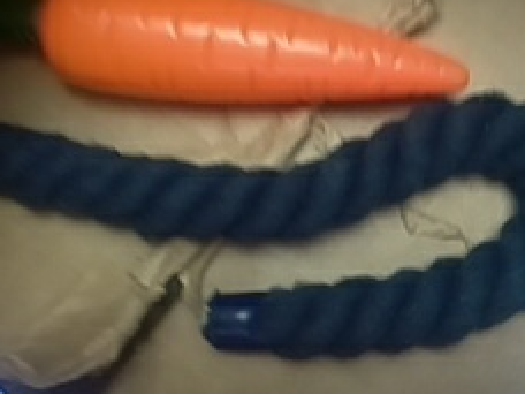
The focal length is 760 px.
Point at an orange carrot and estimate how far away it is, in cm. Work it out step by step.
Location: (123, 33)
Endpoints: (35, 17), (462, 88)
Size in the image = sqrt((462 - 35)**2 + (88 - 17)**2) = 433 px
Physical size ~ 9.6 cm
Depth = focal length * physical size / size in the image = 760 * 9.6 / 433 = 16.8 cm
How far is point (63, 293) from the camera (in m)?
0.18
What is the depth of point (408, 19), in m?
0.18
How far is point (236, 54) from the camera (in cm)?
16.5
